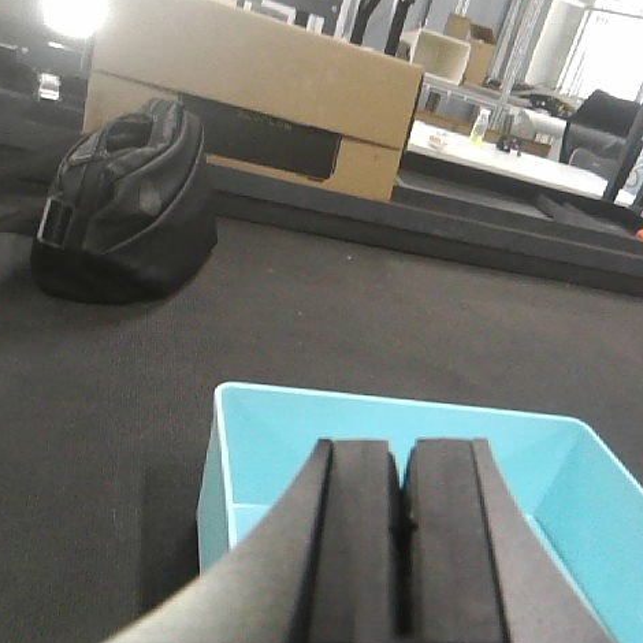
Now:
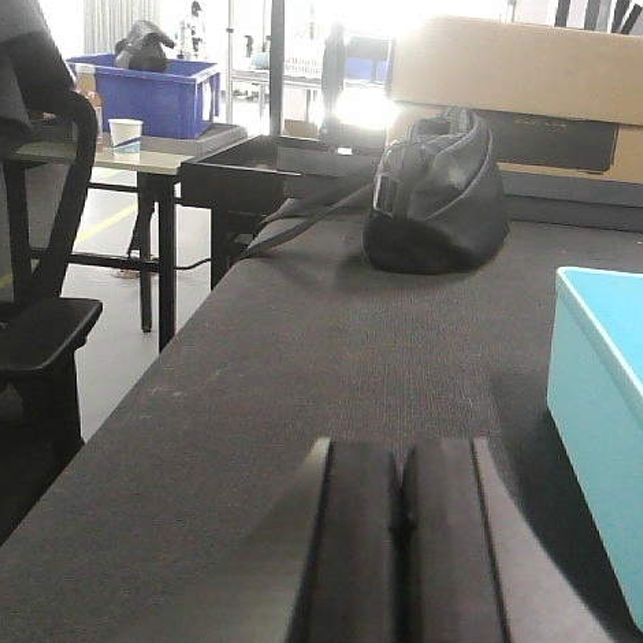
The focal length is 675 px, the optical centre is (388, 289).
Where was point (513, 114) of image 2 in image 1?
[237, 107]
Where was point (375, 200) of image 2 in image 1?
[41, 229]
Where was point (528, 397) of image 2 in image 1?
[182, 501]
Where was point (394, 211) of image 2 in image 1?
[65, 243]
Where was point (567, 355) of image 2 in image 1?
[209, 486]
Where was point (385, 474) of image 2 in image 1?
on the gripper
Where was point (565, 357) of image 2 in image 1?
[207, 489]
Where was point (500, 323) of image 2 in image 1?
[176, 384]
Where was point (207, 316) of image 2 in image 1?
out of view
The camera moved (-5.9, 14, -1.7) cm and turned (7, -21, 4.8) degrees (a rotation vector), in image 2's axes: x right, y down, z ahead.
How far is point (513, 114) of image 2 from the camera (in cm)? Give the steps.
Match in image 1: (237, 107)
Lens distortion: small
With the camera's turn undone = (237, 107) rotated by (-7, 21, -4.8) degrees = (477, 198)
Shift in y = 198 - 114 = 84 px
Pixels from centre = 198 - 289 = -91 px
Depth = (focal length * move down - pixels from centre * move ahead) / shift = (675 * 14 - (-91) * (-1.7)) / 84 = (9450 - 154.7) / 84 = 9295.3 / 84 = 110.7 cm
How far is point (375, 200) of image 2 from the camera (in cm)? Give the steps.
Match in image 1: (41, 229)
Lens distortion: small
With the camera's turn undone = (41, 229) rotated by (-7, 21, -4.8) degrees = (315, 331)
Shift in y = 331 - 200 = 131 px
Pixels from centre = 331 - 289 = 42 px
Depth = (focal length * move down - pixels from centre * move ahead) / shift = (675 * 14 - 42 * (-1.7)) / 131 = (9450 - (-71.4)) / 131 = 9521.4 / 131 = 72.7 cm
